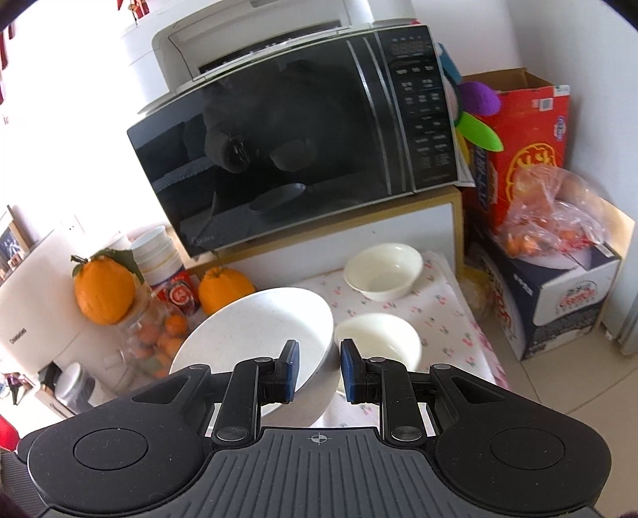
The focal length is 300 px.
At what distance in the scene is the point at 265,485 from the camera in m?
0.042

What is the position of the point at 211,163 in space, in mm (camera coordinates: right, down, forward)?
(-150, -155, 374)

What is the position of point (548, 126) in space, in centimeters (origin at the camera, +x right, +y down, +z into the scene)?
(45.6, -29.9, 40.9)

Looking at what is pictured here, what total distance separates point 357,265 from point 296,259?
0.386ft

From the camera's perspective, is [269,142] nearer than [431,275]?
Yes

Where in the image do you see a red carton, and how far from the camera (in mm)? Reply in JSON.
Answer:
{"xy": [522, 132], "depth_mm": 422}

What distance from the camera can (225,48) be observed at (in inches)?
13.05

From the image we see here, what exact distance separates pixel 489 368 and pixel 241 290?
37.0 cm

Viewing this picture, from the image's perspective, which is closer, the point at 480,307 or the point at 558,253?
the point at 558,253

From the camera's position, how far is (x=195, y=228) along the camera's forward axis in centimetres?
43.0

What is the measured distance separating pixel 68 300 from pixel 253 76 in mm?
426

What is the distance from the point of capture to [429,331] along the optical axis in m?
0.360

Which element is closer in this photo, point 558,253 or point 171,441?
point 171,441

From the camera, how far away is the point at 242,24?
30.1 cm

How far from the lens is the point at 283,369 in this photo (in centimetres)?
9.6

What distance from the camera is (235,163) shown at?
37.6cm

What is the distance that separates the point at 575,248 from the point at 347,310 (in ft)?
1.555

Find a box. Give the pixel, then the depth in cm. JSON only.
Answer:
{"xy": [558, 295], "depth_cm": 44.0}

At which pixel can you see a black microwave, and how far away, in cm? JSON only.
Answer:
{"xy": [295, 148], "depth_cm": 36.9}

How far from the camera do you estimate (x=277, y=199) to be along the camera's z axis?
411 millimetres

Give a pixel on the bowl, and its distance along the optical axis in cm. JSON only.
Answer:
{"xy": [255, 343], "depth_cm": 18.1}
